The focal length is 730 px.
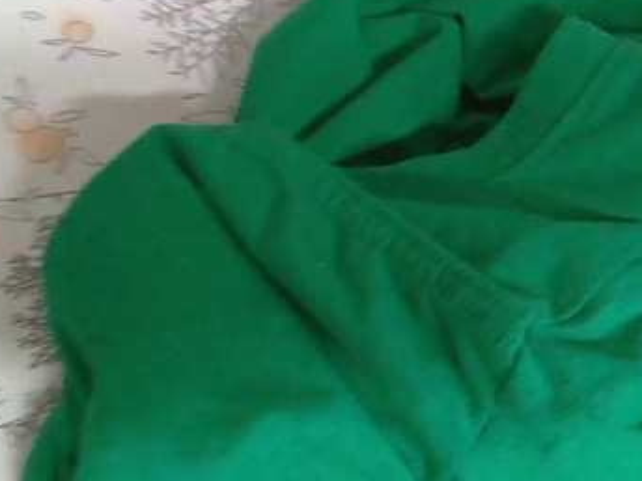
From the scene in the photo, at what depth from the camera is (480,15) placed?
0.248m

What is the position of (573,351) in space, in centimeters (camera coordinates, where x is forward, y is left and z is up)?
(16.5, -5.9, -2.6)

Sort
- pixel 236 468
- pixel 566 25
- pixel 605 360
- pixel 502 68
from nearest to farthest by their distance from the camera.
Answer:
pixel 605 360 < pixel 236 468 < pixel 566 25 < pixel 502 68

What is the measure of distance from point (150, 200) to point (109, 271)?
0.89 inches

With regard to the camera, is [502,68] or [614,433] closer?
[614,433]

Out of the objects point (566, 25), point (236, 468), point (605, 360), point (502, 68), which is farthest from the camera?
point (502, 68)

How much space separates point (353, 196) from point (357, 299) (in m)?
0.030

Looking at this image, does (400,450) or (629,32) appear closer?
(400,450)

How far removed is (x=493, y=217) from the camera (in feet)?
0.632

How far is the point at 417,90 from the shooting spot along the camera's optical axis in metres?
0.245

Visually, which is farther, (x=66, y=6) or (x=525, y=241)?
(x=66, y=6)

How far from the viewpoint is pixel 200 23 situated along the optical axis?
0.891 ft

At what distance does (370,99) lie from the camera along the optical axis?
0.242 meters

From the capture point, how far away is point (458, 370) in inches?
6.91

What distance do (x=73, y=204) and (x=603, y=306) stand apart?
14.8 cm

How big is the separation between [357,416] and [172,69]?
0.463ft

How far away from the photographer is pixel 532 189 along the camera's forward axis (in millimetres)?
202

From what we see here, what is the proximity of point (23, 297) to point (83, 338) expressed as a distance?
47 millimetres

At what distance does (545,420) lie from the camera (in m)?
0.166

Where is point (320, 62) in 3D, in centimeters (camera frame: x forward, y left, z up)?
(24.3, 0.0, 5.8)

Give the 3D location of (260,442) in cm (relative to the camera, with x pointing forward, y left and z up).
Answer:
(19.0, 1.6, -5.3)

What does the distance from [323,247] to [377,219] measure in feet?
0.053

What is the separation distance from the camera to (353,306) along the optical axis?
0.616ft
